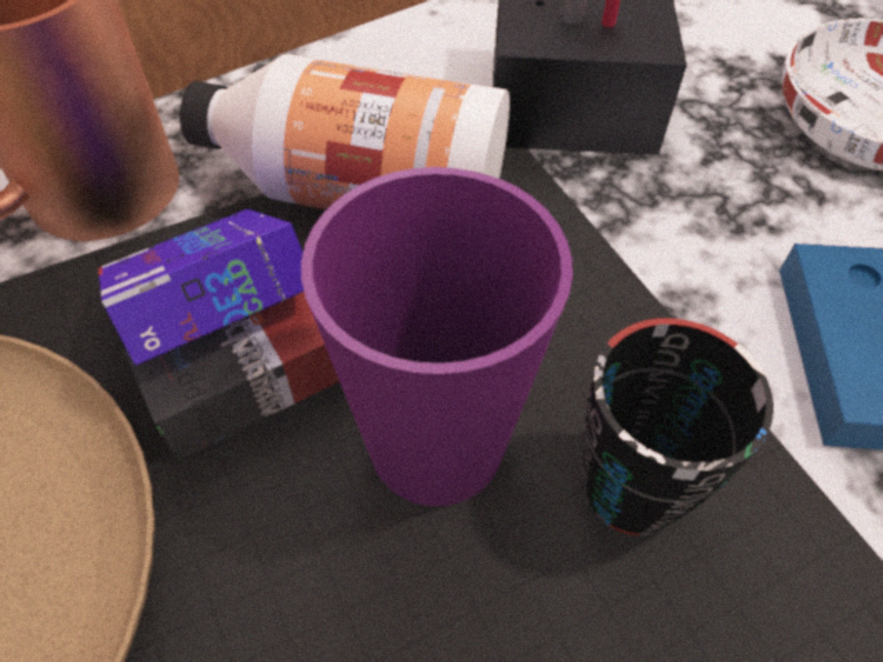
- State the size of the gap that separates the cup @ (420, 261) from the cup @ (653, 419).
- 16 mm.
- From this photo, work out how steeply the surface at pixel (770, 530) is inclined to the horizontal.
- 0 degrees.
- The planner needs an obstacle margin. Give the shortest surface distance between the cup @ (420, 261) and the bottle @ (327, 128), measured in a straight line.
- 62 mm.
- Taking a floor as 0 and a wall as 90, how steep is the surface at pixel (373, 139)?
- 44 degrees.
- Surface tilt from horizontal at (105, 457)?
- 23 degrees.
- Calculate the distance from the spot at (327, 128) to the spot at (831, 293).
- 222 mm.
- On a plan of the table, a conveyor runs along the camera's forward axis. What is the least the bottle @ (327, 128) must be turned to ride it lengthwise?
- 76 degrees.
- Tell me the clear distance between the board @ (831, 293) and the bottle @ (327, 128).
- 137 mm.
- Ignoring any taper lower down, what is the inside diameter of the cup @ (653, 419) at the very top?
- 48 mm.
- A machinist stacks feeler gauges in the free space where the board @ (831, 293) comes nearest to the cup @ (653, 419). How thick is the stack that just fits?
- 58 mm.
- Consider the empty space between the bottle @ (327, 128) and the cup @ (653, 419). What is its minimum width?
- 98 mm.
